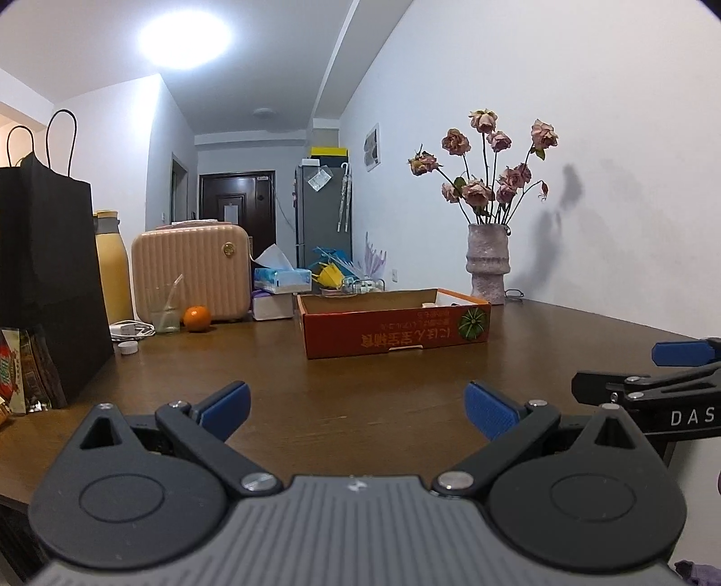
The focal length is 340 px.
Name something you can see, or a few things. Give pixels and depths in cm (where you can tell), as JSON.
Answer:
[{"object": "black paper bag", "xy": [43, 280]}, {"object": "yellow flask", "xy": [113, 266], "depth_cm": 68.1}, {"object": "brown wooden table", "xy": [343, 392], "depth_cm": 39.3}, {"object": "glass", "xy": [165, 311]}, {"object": "pink case", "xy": [192, 273], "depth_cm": 72.9}, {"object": "orange-red cardboard box", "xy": [397, 331], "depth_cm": 53.2}]

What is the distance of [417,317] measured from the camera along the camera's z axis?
0.535 metres

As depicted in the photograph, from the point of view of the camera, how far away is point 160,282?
0.704m

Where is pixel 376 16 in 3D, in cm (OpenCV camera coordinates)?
(12.0, -200.1, 173.7)

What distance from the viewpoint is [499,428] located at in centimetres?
10.6

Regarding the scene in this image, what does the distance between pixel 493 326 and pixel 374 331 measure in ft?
1.037

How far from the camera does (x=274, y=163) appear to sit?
4761mm

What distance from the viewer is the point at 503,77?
3.252 ft

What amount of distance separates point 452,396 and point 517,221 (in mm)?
926

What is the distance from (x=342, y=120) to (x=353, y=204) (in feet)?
4.047

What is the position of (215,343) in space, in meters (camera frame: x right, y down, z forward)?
(-0.276, 0.082, 0.603)

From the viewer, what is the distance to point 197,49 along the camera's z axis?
2.042m

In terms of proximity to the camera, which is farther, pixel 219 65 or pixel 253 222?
pixel 253 222

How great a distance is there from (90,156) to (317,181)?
7.810 ft

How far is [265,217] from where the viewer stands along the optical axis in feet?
15.940

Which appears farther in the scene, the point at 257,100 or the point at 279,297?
the point at 257,100

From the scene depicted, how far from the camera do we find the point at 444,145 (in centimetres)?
80.0

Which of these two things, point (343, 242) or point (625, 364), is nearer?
point (625, 364)
